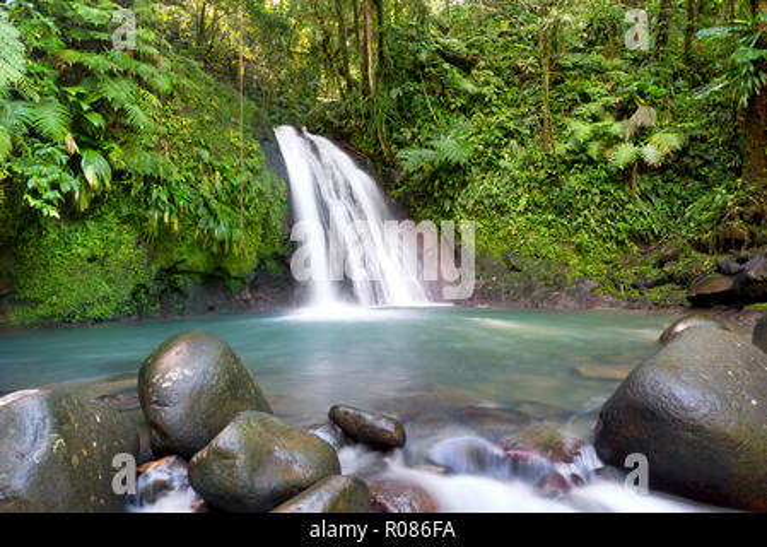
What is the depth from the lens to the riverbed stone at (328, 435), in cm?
270.1
